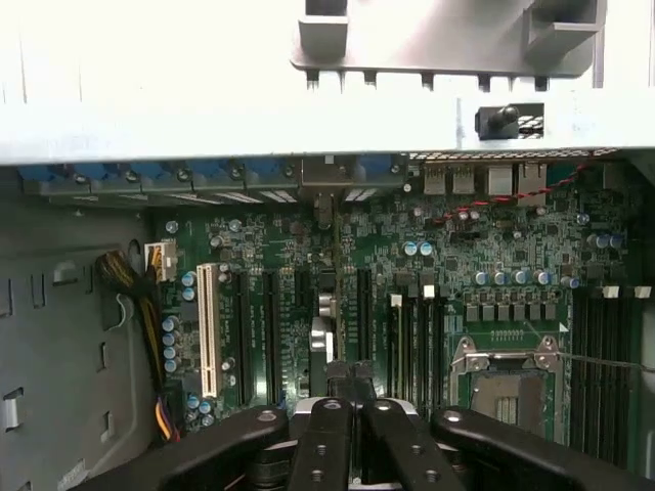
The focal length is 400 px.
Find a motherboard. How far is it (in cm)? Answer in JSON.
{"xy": [448, 286], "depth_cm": 24.9}
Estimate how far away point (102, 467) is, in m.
0.209
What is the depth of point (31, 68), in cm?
27.0
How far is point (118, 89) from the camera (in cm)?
27.1
